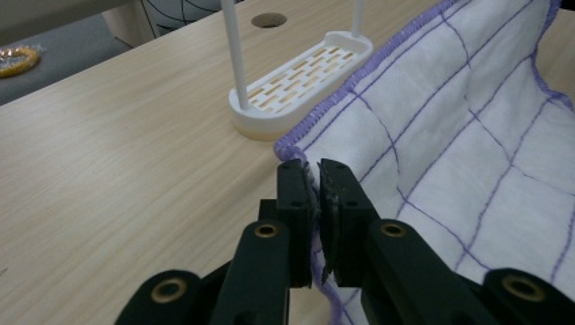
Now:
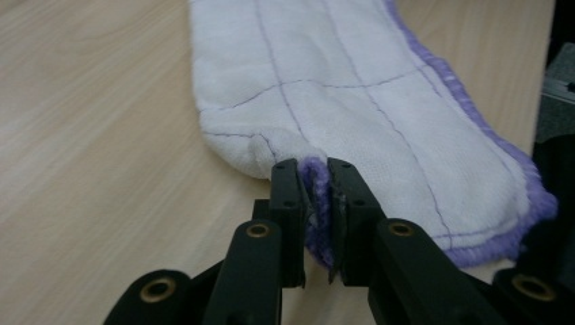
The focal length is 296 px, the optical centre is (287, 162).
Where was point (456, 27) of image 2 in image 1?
out of view
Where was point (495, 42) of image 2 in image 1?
out of view
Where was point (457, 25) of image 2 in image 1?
out of view
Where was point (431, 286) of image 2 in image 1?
on the gripper
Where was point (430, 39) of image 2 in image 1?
out of view
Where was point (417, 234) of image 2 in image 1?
on the gripper
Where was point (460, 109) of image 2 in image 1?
out of view
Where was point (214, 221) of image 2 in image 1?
out of view
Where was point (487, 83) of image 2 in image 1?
out of view
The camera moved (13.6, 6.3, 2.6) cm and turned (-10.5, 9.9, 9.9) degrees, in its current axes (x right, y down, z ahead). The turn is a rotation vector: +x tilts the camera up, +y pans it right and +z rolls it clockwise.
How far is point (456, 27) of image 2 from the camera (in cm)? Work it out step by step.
Match in image 1: out of view, so can't triangulate
Estimated depth ≈ 18.8 cm
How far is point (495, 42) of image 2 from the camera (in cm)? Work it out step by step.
Match in image 1: out of view, so can't triangulate
Estimated depth ≈ 18.0 cm
